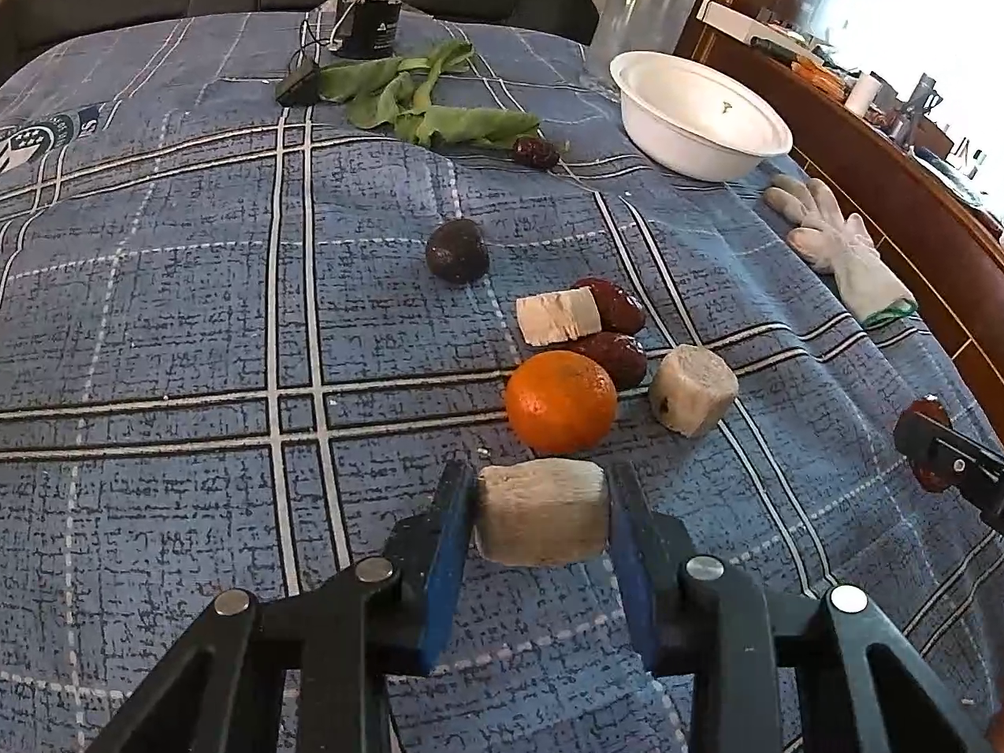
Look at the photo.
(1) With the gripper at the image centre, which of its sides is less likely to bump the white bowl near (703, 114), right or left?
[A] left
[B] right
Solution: [A] left
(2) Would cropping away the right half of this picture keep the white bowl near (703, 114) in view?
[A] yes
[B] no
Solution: [B] no
